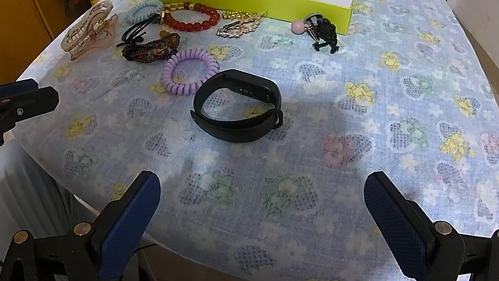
If pixel rows were numbered from the bottom of the photo upward, which of the pink ball charm at pixel (297, 25) or the black wristband at pixel (242, 131) would sit on a lower-numbered row?
the black wristband
Considering only the pink ball charm at pixel (297, 25) and the black wristband at pixel (242, 131), is the pink ball charm at pixel (297, 25) in the background or the foreground?
the background
Which of the pink ball charm at pixel (297, 25) or the black wristband at pixel (242, 131) could the wrist camera touch with a longer straight move?
the pink ball charm
If you scatter-plot the objects' pixel coordinates on matplotlib's default y-up axes without inverting them, which of the black wristband at pixel (242, 131) or the pink ball charm at pixel (297, 25) is plotted higher?
the black wristband
